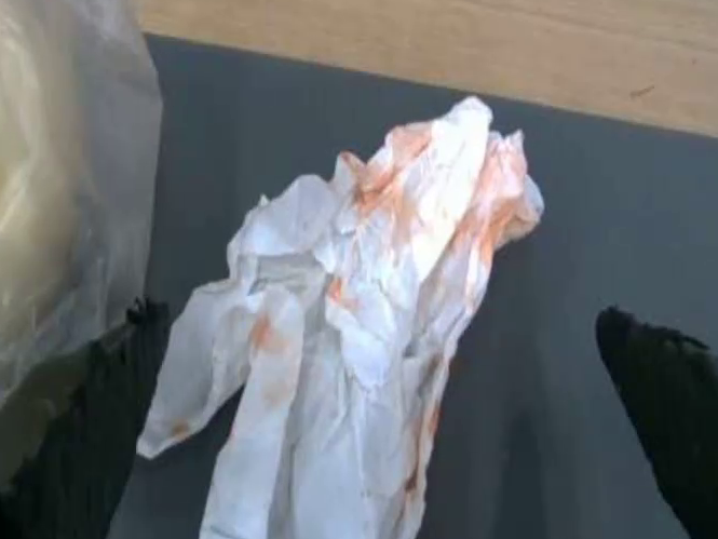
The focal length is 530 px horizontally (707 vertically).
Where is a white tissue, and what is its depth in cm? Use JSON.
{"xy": [344, 304], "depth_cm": 12.7}
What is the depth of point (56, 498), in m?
0.079
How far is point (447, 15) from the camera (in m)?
0.211
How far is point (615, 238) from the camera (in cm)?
17.3
